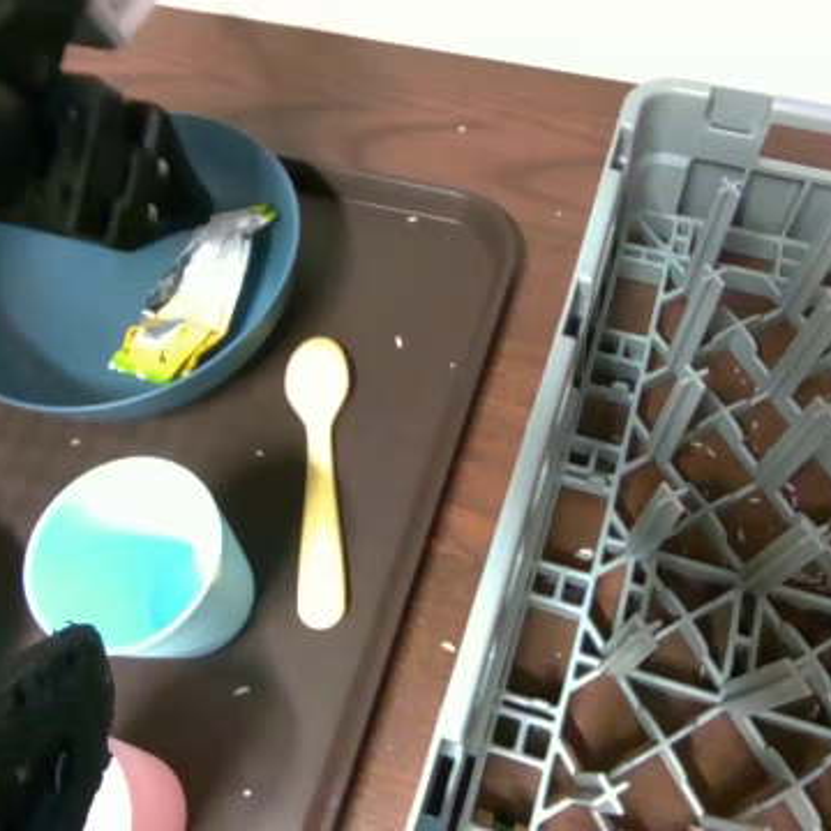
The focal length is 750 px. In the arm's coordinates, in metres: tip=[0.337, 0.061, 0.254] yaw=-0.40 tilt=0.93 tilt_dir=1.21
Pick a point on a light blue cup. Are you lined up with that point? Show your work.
Light blue cup: pixel (137, 569)
Going straight down, the gripper lands at: (492, 781)
Gap right in the image: about -0.155 m
Gap up in the image: about 0.081 m
Image right, in the arm's axes = (cos(yaw), sin(yaw)) = (cos(-0.40), sin(-0.40)) = (0.921, -0.389)
Image up, in the arm's axes = (-sin(yaw), cos(yaw)) = (0.389, 0.921)
Move = gap right * image right + gap up * image up = -0.155 * (0.921, -0.389) + 0.081 * (0.389, 0.921) = (-0.111, 0.135) m
Target = tip + move = (0.337, 0.061) + (-0.111, 0.135) = (0.226, 0.196) m
Length of the move = sqrt((-0.111)^2 + 0.135^2) = 0.175 m
Lined up (within 0.02 m)? 0.175 >= 0.02, so no
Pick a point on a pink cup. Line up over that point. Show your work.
Pink cup: pixel (132, 781)
Going straight down, the gripper lands at: (492, 781)
Gap right in the image: about -0.128 m
Gap up in the image: about -0.004 m
Image right, in the arm's axes = (cos(yaw), sin(yaw)) = (cos(-0.40), sin(-0.40)) = (0.921, -0.389)
Image up, in the arm's axes = (-sin(yaw), cos(yaw)) = (0.389, 0.921)
Move = gap right * image right + gap up * image up = -0.128 * (0.921, -0.389) + (-0.004) * (0.389, 0.921) = (-0.119, 0.046) m
Target = tip + move = (0.337, 0.061) + (-0.119, 0.046) = (0.218, 0.107) m
Length of the move = sqrt((-0.119)^2 + 0.046^2) = 0.128 m
Lined up already (within 0.02 m)? 0.128 >= 0.02, so no
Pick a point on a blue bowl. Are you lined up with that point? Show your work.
Blue bowl: pixel (40, 292)
Going straight down, the gripper lands at: (492, 781)
Gap right in the image: about -0.263 m
Gap up in the image: about 0.255 m
Image right, in the arm's axes = (cos(yaw), sin(yaw)) = (cos(-0.40), sin(-0.40)) = (0.921, -0.389)
Image up, in the arm's axes = (-sin(yaw), cos(yaw)) = (0.389, 0.921)
Move = gap right * image right + gap up * image up = -0.263 * (0.921, -0.389) + 0.255 * (0.389, 0.921) = (-0.143, 0.337) m
Target = tip + move = (0.337, 0.061) + (-0.143, 0.337) = (0.194, 0.398) m
Length of the move = sqrt((-0.143)^2 + 0.337^2) = 0.366 m
Lined up (within 0.02 m)? 0.366 >= 0.02, so no
